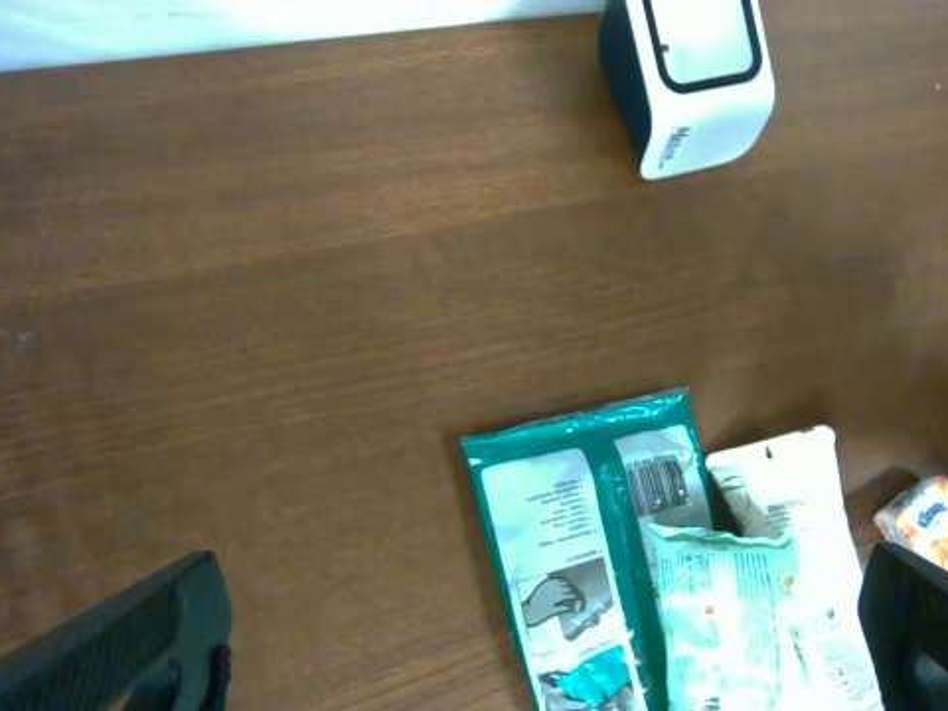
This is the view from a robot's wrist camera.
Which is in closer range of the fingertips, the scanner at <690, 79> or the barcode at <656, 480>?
the barcode
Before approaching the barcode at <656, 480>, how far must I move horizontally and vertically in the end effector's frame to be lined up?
right: 63 mm, down: 158 mm
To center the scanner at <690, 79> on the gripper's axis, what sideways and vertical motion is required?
right: 86 mm, up: 53 mm
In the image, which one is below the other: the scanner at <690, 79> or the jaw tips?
the jaw tips
